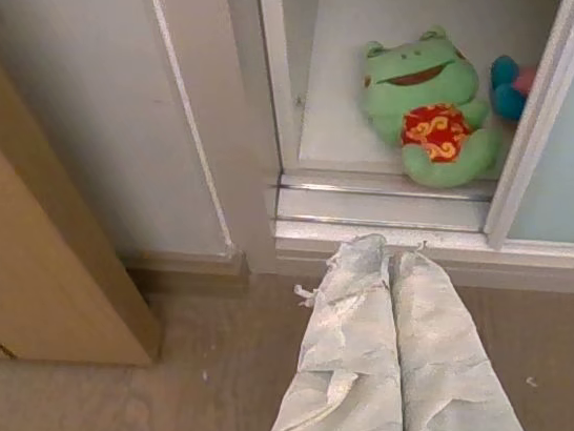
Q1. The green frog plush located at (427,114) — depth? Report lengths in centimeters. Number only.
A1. 71.8

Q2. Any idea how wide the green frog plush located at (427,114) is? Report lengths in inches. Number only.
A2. 4.5

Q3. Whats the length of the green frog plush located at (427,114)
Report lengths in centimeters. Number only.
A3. 16.8

